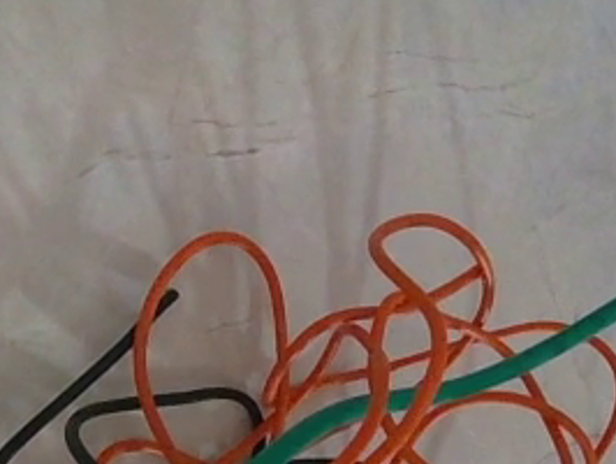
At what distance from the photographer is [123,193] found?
13.1cm

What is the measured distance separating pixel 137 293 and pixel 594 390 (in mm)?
128

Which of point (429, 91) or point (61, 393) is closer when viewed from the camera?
point (61, 393)

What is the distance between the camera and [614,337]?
0.222 metres

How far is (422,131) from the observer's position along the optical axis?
0.567ft

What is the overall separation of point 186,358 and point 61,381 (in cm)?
2.1

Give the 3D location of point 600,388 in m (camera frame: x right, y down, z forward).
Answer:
(0.069, 0.037, 0.219)

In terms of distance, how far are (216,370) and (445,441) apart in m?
0.061

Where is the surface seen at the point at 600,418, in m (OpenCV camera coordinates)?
(0.070, 0.045, 0.220)

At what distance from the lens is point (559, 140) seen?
0.661 feet

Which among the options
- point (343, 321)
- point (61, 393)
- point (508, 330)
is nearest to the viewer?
point (61, 393)

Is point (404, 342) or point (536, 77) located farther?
point (536, 77)

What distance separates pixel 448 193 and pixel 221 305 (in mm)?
56

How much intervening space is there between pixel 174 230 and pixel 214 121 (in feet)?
0.059

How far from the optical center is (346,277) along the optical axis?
0.530 ft

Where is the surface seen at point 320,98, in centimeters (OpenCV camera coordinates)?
(0.2, -2.2, 15.6)

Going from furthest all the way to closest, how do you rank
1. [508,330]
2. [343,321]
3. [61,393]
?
[508,330], [343,321], [61,393]

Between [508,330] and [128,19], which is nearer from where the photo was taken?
[128,19]

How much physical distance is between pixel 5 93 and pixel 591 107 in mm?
136

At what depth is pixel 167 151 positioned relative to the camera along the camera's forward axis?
136 millimetres

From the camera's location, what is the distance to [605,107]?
0.697ft

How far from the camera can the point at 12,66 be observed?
0.119m

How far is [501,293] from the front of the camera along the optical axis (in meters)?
0.192
